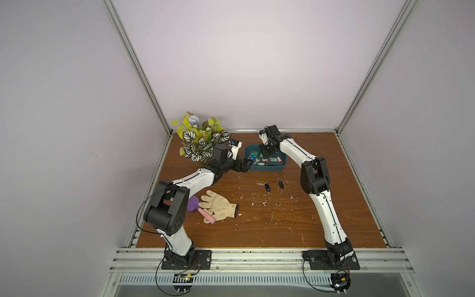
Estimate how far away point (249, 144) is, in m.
1.07
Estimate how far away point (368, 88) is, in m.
0.98
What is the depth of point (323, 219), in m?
0.67
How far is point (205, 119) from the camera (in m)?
0.97
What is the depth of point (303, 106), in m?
1.10
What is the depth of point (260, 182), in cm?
99.0
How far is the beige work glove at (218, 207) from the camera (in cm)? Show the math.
Physical span ≈ 10.0 cm
Edges: (213, 216), (223, 198)
Span in pixels = √((223 - 213)² + (216 - 198)²) = 21 px
Focal length ≈ 180 px
Distance from the camera = focal length × physical span / span in pixels = 180 × 10.0 / 21 = 85.7 cm
